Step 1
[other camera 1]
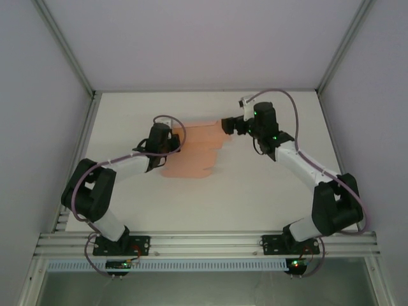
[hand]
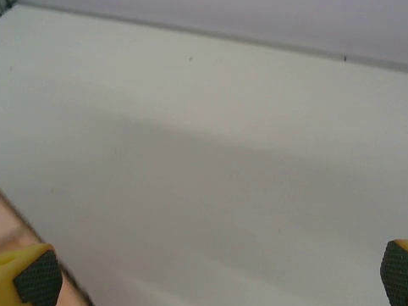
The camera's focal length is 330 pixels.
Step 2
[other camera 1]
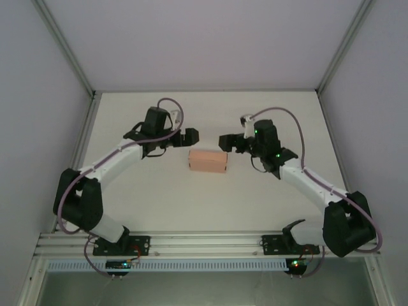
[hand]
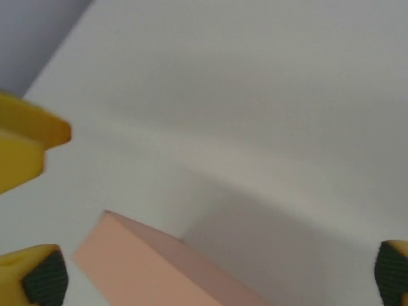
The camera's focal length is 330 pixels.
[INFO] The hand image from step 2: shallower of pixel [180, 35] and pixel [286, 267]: pixel [286, 267]
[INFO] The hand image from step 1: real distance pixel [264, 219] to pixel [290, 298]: 7.1 centimetres
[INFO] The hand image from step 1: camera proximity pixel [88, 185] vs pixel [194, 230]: pixel [194, 230]
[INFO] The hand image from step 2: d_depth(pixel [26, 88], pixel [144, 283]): 46.7 centimetres
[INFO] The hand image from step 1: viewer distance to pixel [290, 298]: 27.3 centimetres
